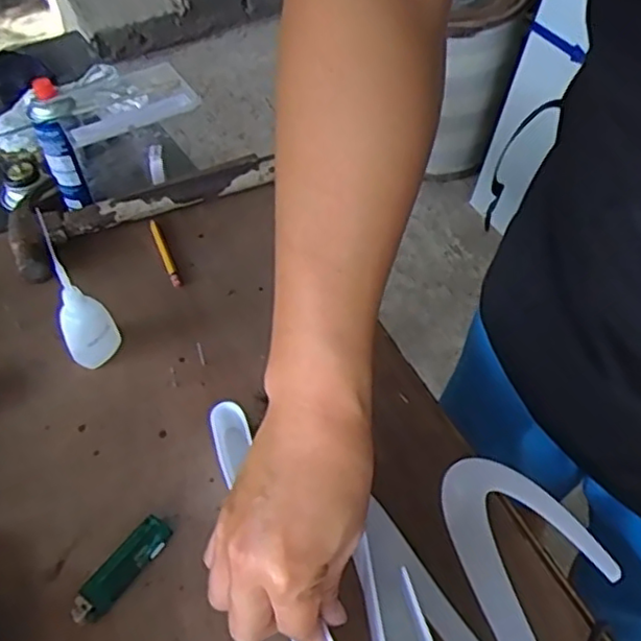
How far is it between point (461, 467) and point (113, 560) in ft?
0.847

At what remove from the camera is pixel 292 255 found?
36.2 cm

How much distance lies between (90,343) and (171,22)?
2203 millimetres

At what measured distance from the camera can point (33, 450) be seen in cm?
52.9

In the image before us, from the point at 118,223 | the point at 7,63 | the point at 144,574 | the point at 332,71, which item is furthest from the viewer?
the point at 7,63

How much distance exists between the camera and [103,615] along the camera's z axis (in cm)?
44.5

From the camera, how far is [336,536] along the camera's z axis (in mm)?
340

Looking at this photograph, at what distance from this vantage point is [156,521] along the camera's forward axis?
47.9 centimetres

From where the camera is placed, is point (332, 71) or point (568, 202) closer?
point (332, 71)

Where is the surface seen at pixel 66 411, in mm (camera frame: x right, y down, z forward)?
(-209, 75, 549)

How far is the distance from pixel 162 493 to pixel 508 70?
60.45 inches

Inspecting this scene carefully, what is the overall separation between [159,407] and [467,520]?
0.850ft

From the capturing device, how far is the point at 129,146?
0.783 meters

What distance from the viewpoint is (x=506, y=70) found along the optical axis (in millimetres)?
1691

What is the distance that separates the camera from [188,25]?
96.97 inches

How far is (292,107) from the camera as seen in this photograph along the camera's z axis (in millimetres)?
350

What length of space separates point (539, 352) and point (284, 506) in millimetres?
258

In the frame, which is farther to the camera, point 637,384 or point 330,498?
point 637,384

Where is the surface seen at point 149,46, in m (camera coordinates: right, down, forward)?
(-0.614, -0.986, 2.399)

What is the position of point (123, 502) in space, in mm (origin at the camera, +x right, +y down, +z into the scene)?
(-147, 136, 497)

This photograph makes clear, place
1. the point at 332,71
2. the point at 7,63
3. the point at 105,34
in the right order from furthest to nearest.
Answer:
the point at 105,34, the point at 7,63, the point at 332,71

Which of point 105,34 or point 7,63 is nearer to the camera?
point 7,63

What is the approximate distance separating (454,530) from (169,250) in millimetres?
387
